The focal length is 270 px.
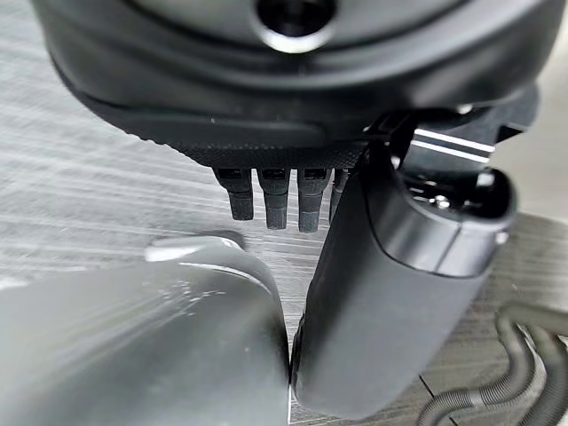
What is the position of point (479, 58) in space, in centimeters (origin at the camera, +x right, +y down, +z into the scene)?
(3.2, -2.9, 4.7)

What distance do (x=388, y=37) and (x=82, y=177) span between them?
64.2 cm

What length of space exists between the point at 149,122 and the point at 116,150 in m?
0.587

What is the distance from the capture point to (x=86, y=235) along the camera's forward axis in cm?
52.8

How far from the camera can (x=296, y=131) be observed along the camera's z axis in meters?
0.063

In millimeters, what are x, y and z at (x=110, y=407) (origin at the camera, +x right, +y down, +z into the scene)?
(-64, 64, 93)

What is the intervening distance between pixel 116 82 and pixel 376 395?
0.117m

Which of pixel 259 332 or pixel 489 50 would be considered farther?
pixel 259 332

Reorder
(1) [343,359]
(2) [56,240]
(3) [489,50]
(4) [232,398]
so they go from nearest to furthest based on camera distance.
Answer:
(3) [489,50] < (1) [343,359] < (4) [232,398] < (2) [56,240]

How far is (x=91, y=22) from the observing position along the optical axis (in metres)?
0.044

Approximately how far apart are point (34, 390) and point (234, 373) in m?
0.086

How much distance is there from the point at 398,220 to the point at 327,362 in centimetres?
6.0

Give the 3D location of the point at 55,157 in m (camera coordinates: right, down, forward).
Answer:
(-0.453, -0.122, 0.506)

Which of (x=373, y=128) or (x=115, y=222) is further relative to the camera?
(x=115, y=222)

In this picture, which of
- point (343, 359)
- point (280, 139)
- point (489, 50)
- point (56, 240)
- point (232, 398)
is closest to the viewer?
point (489, 50)

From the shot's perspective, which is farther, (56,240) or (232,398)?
(56,240)

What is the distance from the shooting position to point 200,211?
591 millimetres

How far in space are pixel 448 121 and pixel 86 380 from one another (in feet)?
0.508

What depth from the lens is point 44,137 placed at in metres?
0.499

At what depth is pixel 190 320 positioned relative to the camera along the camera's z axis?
146 mm

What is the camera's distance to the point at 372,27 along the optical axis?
46 mm

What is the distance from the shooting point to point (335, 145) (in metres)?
0.075

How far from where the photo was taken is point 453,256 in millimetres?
60
